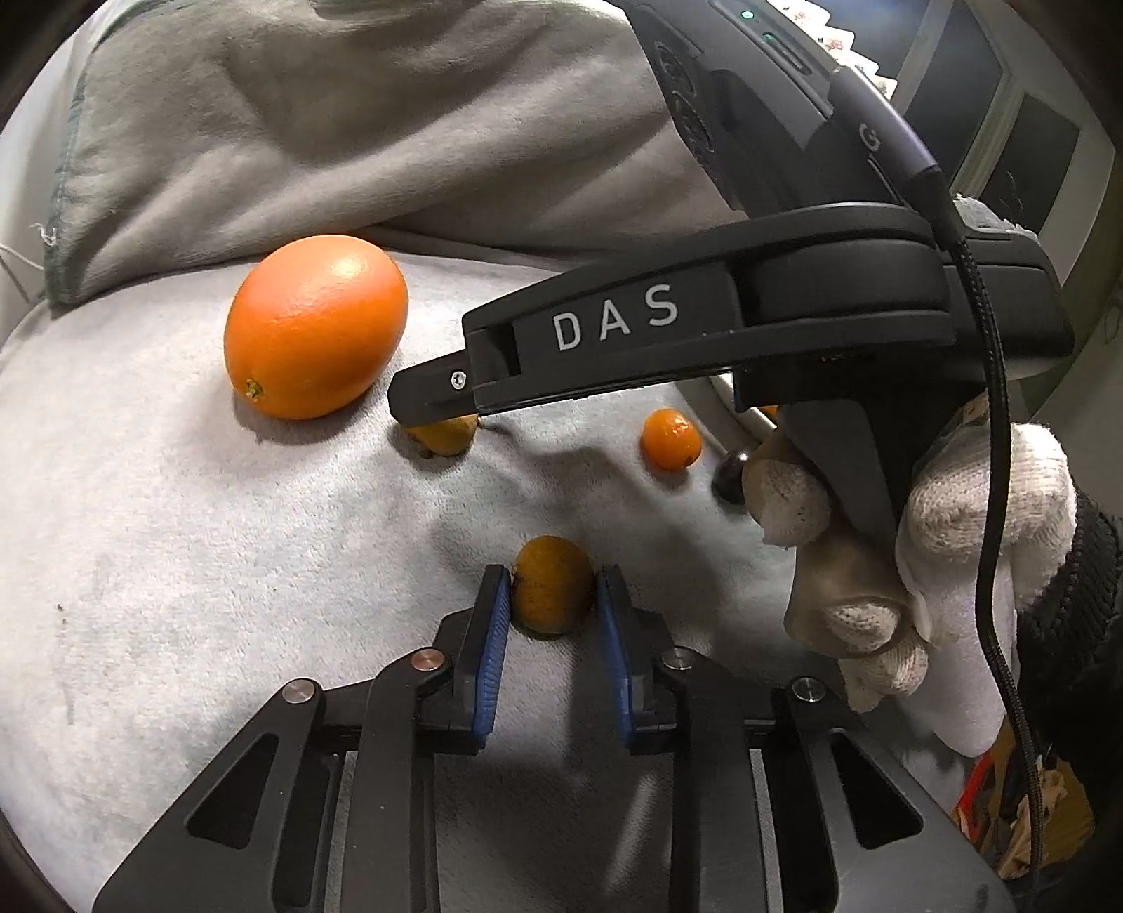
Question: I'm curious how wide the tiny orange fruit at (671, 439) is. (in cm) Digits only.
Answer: 2.8

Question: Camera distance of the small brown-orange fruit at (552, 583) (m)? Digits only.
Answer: 0.114

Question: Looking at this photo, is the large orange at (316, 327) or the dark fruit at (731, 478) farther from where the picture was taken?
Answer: dark fruit

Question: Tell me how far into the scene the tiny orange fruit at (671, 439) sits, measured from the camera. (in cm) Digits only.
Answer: 17.4

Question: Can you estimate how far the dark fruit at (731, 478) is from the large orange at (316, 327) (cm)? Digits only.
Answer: 17.0

